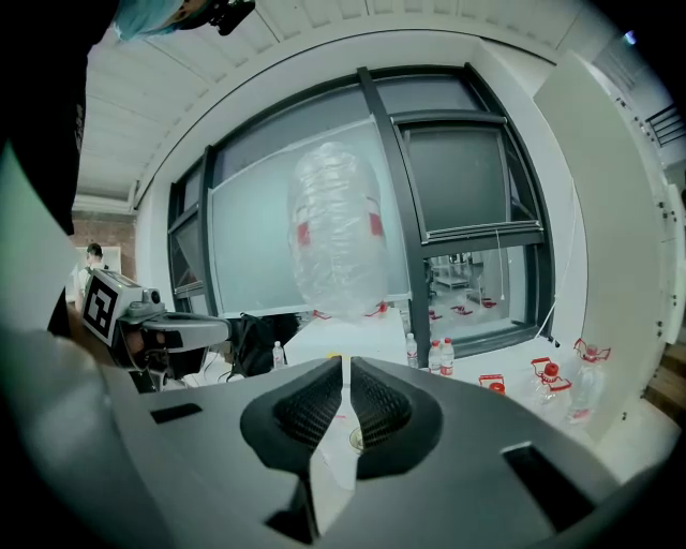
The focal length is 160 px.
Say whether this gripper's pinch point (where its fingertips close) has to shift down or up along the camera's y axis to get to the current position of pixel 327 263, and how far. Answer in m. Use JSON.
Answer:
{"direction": "up", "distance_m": 0.084}

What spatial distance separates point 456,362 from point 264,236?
5.213ft

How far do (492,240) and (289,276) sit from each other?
1.332 meters

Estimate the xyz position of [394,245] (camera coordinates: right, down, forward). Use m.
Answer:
(0.302, -0.192, 0.936)

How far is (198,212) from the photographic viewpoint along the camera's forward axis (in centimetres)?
125.2

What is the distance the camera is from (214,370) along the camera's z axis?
3.608 ft

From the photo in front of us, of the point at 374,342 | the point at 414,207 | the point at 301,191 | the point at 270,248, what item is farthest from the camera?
the point at 270,248

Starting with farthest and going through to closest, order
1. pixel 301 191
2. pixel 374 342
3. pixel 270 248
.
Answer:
1. pixel 270 248
2. pixel 301 191
3. pixel 374 342

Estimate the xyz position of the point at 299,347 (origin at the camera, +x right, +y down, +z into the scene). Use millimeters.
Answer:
(-117, 184, 395)

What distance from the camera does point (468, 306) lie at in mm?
1308

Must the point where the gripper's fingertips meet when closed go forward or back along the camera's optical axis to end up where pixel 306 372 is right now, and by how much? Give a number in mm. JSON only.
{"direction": "back", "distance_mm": 26}

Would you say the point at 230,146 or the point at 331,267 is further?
the point at 230,146

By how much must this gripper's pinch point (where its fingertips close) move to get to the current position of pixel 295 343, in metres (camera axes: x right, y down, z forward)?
(-0.125, 0.126, 0.302)

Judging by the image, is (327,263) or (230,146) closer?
(327,263)

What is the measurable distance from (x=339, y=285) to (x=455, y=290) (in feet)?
4.597

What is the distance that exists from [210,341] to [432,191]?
116.6 cm

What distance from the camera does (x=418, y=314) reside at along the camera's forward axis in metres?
0.849

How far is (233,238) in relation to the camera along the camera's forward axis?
1253 millimetres

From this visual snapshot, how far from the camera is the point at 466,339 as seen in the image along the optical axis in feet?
3.120

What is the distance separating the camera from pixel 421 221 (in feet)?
2.713

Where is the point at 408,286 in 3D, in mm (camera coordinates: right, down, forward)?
(380, 57, 920)

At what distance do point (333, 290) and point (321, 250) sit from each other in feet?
0.320

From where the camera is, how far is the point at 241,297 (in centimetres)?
126.8

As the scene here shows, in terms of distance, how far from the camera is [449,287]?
4.288 feet

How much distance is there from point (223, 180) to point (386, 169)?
159.1 cm

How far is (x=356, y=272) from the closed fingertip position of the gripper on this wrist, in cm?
25.9
